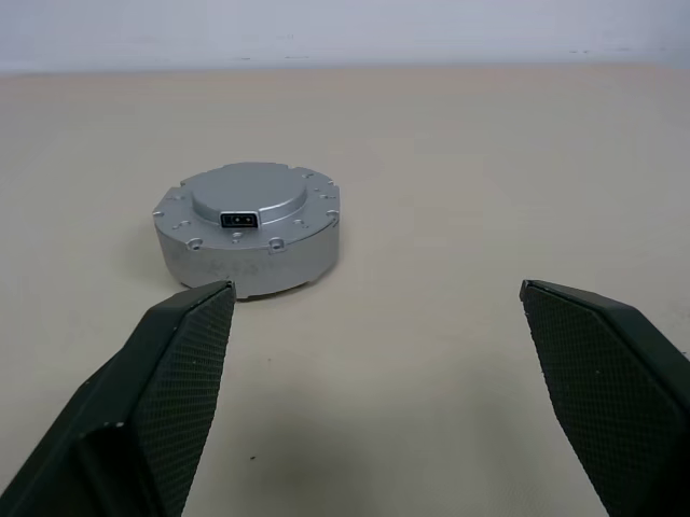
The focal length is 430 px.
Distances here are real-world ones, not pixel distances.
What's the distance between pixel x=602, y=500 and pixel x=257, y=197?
Around 17.1 cm.

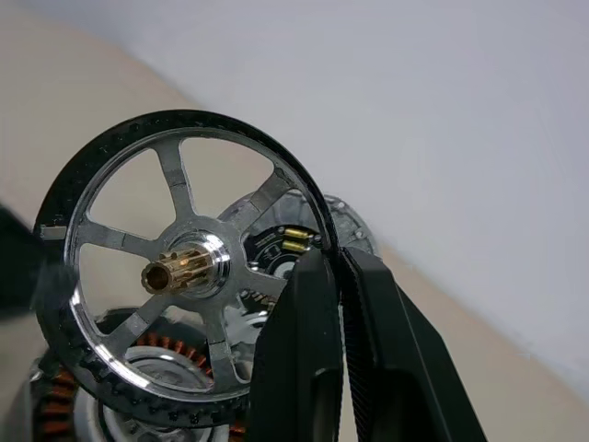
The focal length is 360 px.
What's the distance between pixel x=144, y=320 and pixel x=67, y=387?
Around 4.9 cm.

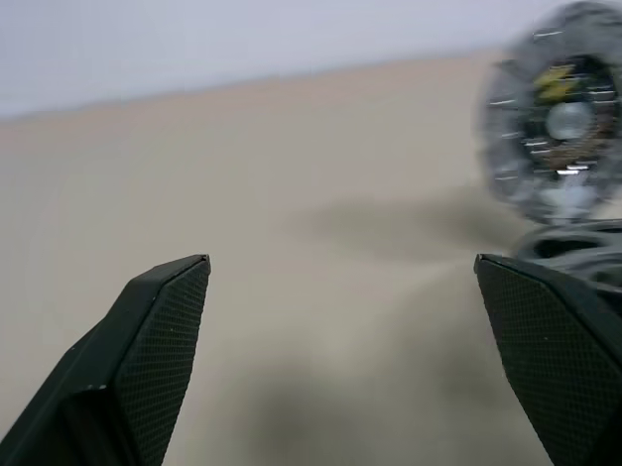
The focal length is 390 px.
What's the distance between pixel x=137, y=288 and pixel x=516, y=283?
Around 7.7 cm.

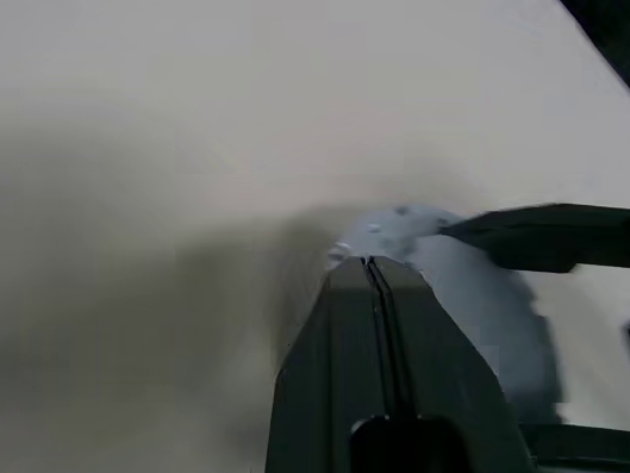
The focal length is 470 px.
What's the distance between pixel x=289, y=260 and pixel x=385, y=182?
Around 6.9 cm.

